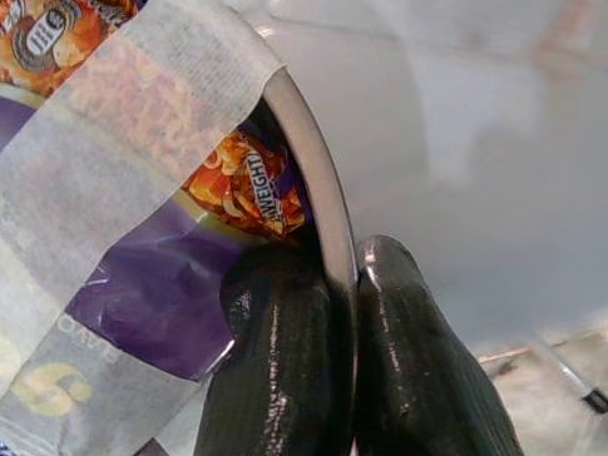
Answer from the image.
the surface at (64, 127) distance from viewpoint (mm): 101
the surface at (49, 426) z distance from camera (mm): 111
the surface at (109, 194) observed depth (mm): 99
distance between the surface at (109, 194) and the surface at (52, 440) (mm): 58
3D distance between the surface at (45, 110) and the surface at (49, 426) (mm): 69
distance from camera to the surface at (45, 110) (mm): 101
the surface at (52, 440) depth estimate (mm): 111
